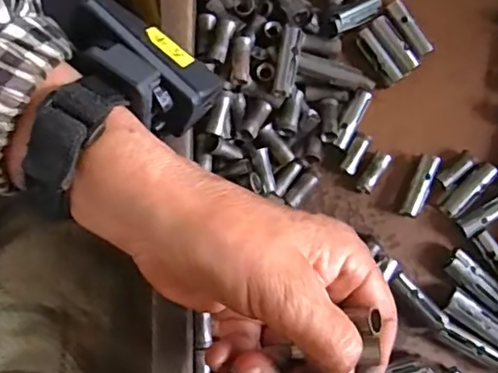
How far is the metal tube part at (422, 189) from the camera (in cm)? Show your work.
Endpoints: (433, 155), (407, 216)
Real span ~ 3.8 cm
Span in the image = sqrt((433 - 407)**2 + (216 - 155)**2) = 66 px
Focal length ~ 590 px
Distance from the camera = focal length * real span / span in the image = 590 * 3.8 / 66 = 34.0 cm
